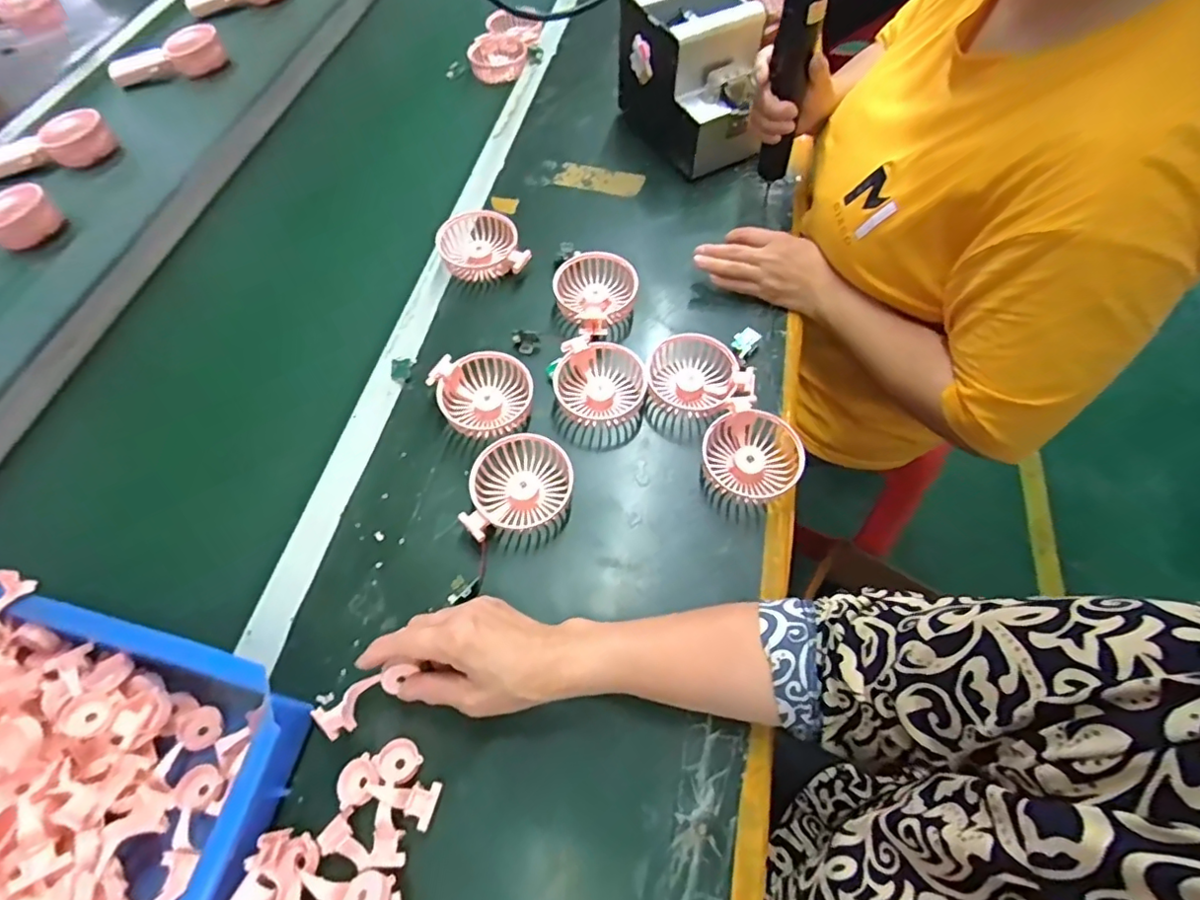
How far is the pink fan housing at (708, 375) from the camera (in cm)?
57.6
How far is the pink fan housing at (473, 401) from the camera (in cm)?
57.1
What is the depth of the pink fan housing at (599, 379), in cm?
58.0
